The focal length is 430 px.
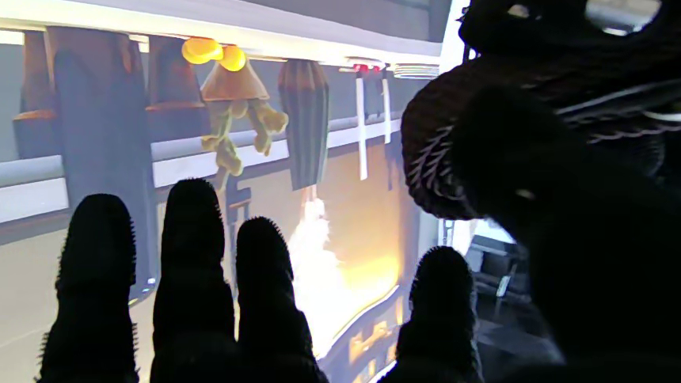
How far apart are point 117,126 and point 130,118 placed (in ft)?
0.052

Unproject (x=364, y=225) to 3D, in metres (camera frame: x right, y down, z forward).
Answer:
(0.043, 0.065, 0.873)

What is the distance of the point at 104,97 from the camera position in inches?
13.83

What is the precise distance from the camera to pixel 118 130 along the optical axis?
366 mm

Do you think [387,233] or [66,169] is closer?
[66,169]

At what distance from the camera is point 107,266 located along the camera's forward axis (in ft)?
0.348

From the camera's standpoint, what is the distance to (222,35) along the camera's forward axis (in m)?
0.472

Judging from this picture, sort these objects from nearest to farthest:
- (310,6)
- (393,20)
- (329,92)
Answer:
1. (310,6)
2. (329,92)
3. (393,20)

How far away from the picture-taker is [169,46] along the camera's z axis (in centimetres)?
40.8

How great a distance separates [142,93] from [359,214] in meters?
0.527

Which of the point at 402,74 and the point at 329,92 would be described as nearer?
the point at 329,92

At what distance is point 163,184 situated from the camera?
1.372ft

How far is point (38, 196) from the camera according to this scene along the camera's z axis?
0.309 meters

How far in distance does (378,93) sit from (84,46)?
0.611 m

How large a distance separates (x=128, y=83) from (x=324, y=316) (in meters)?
0.533

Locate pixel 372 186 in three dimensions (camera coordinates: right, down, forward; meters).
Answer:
(0.059, -0.012, 0.884)

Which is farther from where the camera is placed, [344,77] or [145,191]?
[344,77]

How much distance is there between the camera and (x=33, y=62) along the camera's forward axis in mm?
296

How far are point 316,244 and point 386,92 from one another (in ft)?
1.198

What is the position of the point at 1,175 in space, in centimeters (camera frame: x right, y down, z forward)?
(-25.0, -1.1, 28.5)

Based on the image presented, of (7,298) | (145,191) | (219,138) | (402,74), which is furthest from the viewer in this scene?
(402,74)

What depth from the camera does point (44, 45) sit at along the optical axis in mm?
302

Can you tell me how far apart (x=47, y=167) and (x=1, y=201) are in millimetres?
42
